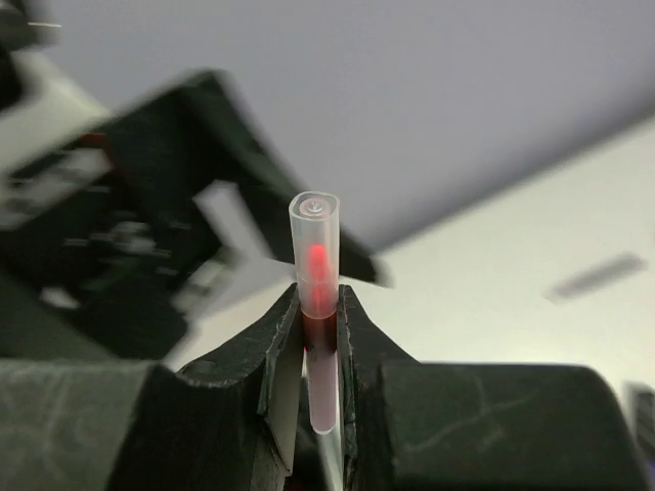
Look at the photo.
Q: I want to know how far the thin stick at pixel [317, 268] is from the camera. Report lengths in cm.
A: 11.2
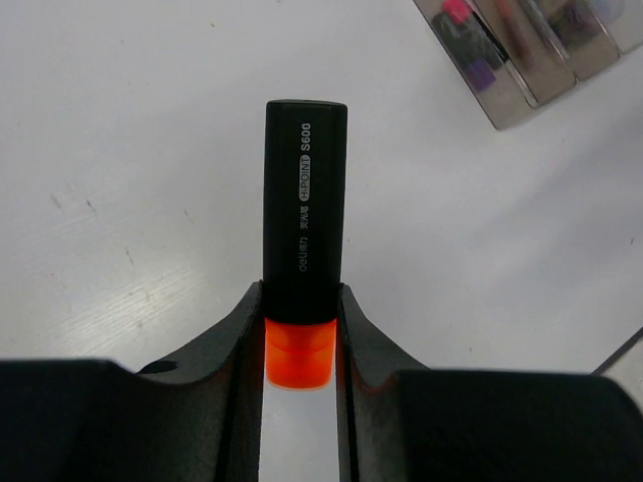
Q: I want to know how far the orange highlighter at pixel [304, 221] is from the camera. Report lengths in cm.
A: 12.4
